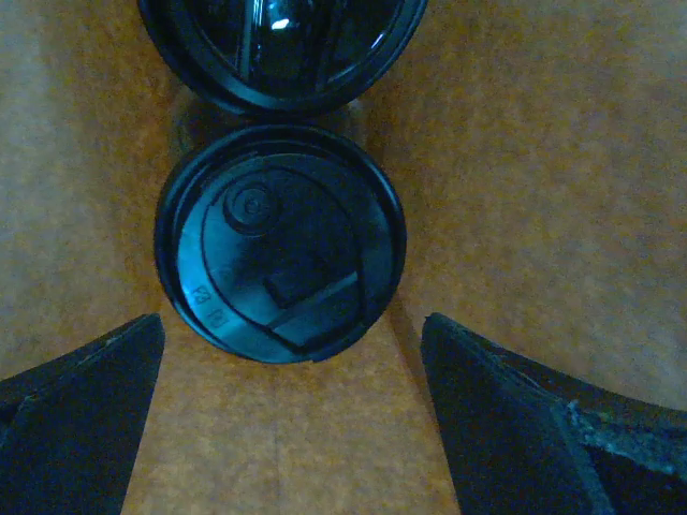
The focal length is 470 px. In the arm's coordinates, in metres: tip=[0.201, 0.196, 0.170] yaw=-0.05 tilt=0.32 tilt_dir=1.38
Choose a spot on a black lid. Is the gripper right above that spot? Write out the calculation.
Black lid: at (279, 230)
Spot straight below the gripper: (289, 308)
Offset right in the image ~ -0.002 m
Offset up in the image ~ 0.026 m
Image right, in the arm's axes = (cos(yaw), sin(yaw)) = (cos(-0.05), sin(-0.05)) = (0.999, -0.050)
Image up, in the arm's axes = (-sin(yaw), cos(yaw)) = (0.050, 0.999)
Move = offset right * image right + offset up * image up = -0.002 * (0.999, -0.050) + 0.026 * (0.050, 0.999) = (-0.001, 0.026) m
New position = tip + move = (0.201, 0.196) + (-0.001, 0.026) = (0.200, 0.222) m
Length of the move = sqrt((-0.001)**2 + 0.026**2) = 0.026 m
Lined up (within 0.02 m)? 0.026 >= 0.02, so no
